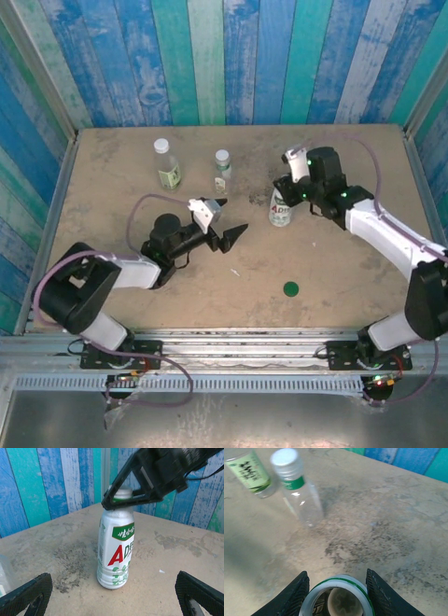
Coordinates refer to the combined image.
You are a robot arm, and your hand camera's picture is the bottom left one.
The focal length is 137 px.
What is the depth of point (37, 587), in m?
0.08
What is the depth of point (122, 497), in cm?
19.5
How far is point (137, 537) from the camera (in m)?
0.48
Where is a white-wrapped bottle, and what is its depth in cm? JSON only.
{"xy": [115, 549], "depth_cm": 23.0}
